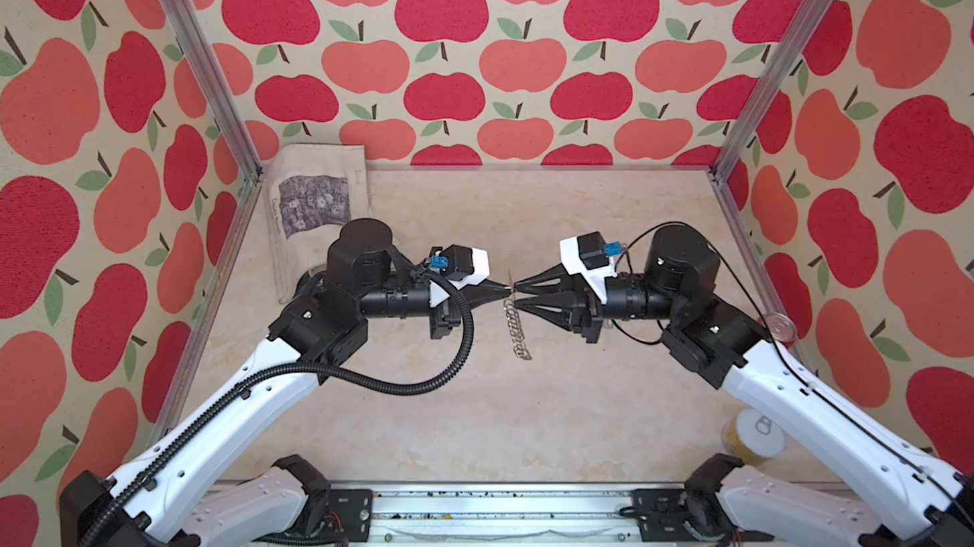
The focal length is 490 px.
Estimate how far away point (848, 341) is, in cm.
81.4
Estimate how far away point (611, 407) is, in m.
0.861
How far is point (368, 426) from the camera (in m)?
0.845
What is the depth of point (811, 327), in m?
0.948
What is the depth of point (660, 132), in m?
1.202
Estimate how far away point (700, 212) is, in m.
1.148
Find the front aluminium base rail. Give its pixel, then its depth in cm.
(385, 541), 73.4 cm
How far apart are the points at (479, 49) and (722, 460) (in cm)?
85.0
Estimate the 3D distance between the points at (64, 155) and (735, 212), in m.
1.334
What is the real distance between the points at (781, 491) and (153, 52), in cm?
117.9
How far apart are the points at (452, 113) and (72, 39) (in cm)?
70.7
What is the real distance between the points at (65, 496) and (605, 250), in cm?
53.3
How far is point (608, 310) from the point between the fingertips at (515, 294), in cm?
11.4
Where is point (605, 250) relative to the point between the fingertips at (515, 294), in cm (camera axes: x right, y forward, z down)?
8.8, -9.1, -6.3
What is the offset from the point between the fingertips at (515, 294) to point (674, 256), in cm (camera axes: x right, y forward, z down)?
15.9, -10.1, -5.7
